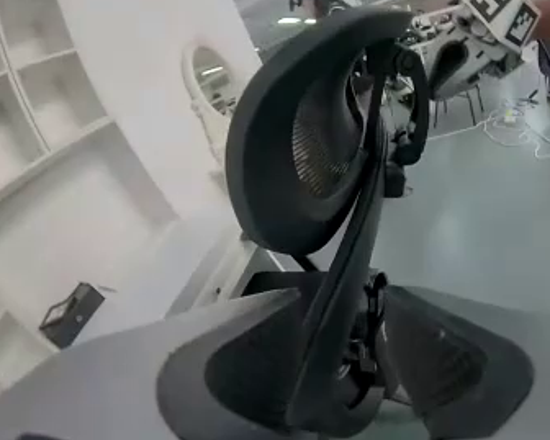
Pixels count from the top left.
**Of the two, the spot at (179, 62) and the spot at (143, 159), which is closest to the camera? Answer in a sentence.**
The spot at (143, 159) is nearer the lens.

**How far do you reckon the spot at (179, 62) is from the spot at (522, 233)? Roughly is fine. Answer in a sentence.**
I'd say 84 inches.

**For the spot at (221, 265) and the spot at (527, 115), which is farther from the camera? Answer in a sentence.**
That would be the spot at (527, 115).

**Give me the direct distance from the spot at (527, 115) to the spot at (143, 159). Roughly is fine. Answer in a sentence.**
It comes to 108 inches.

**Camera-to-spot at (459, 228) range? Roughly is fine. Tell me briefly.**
Depth: 41 inches.

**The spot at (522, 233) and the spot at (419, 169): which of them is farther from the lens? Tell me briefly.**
Farther: the spot at (419, 169)

